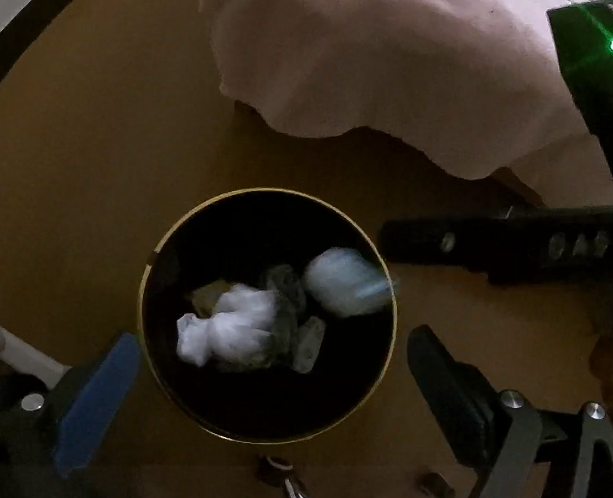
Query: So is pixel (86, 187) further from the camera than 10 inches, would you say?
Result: Yes.
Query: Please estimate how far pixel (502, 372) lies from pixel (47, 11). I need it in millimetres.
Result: 1296 millimetres.
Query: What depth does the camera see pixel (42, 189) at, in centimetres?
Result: 44.7 centimetres.
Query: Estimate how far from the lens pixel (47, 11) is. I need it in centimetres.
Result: 51.2 centimetres.
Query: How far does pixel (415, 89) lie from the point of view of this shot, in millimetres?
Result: 359 millimetres.
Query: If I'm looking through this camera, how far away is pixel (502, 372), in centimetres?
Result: 51.7 centimetres.
